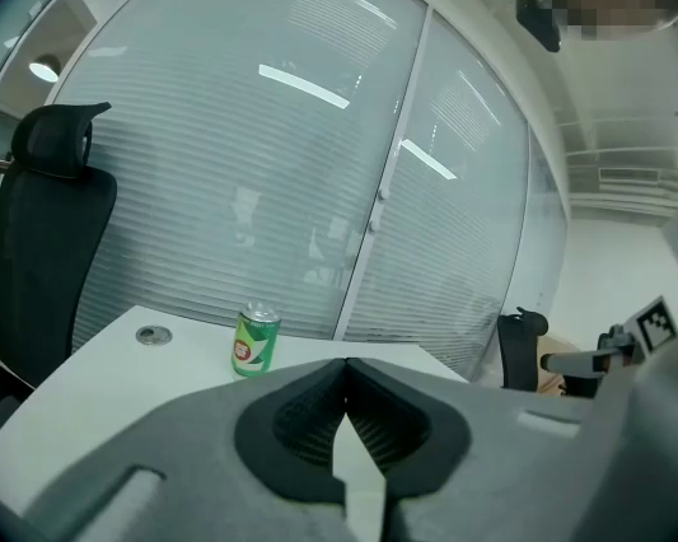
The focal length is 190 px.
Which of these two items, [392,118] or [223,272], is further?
[392,118]

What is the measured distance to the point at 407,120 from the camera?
0.49 m

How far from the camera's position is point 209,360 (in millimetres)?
267

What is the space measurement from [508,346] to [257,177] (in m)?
1.40

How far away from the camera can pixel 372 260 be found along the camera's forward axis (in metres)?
0.55

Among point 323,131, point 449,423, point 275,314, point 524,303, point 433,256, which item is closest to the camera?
point 449,423

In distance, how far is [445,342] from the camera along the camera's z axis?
79.1cm

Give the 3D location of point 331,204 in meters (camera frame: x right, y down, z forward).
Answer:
(-0.020, -0.173, 0.478)

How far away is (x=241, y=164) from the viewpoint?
1.256 feet

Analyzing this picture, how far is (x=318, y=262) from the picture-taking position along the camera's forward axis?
0.50 meters

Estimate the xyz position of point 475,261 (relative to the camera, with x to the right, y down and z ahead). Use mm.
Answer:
(619, -42, 759)

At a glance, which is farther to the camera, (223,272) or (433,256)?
(433,256)

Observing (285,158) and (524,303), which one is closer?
(285,158)

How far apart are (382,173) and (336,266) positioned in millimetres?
297

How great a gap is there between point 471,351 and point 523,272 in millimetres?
713

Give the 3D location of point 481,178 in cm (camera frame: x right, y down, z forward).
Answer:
(63.5, -41.5, 68.4)

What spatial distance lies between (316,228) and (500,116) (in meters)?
1.26

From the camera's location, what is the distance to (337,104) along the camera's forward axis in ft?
1.38

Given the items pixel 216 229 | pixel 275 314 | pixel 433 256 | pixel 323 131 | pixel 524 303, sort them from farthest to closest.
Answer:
pixel 524 303
pixel 433 256
pixel 323 131
pixel 216 229
pixel 275 314

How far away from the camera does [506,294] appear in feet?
3.23

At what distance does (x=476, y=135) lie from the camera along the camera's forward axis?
24.84 inches

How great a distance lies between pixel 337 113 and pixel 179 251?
525 millimetres

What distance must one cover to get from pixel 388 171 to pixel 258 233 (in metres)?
0.39
